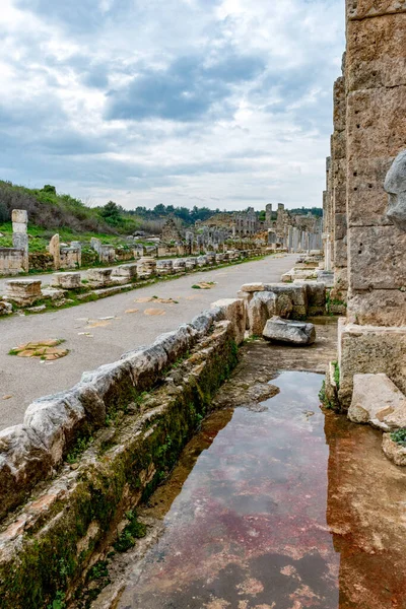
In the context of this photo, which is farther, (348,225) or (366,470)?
(348,225)

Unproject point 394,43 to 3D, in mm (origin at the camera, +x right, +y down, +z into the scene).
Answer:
(1861, -2543, 4457)

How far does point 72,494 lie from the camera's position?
2449 millimetres

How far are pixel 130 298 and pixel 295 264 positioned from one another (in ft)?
45.1

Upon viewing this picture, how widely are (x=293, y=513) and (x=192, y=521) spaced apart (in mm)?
651

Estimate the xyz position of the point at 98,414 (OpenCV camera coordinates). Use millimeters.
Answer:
(-754, 798, 3320)

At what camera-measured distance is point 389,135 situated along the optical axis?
4523mm

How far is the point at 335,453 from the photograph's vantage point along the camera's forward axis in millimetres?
3734

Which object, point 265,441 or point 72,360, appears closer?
point 265,441

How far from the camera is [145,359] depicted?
4.30 meters

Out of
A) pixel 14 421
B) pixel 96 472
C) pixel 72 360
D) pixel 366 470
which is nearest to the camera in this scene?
pixel 96 472

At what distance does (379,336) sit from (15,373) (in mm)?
4496

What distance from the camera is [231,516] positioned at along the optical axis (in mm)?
2912

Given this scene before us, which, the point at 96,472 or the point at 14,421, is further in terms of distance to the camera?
the point at 14,421

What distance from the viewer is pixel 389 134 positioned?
452 centimetres

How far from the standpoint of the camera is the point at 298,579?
236cm

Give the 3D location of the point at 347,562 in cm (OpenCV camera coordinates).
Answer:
(78, 140, 247)

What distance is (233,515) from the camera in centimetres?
292

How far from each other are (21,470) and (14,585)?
60 cm

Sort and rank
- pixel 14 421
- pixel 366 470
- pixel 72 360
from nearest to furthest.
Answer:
pixel 366 470 → pixel 14 421 → pixel 72 360

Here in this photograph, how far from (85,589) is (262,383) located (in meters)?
3.63

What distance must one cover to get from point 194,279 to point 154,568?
16.1 m

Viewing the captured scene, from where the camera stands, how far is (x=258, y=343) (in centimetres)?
777
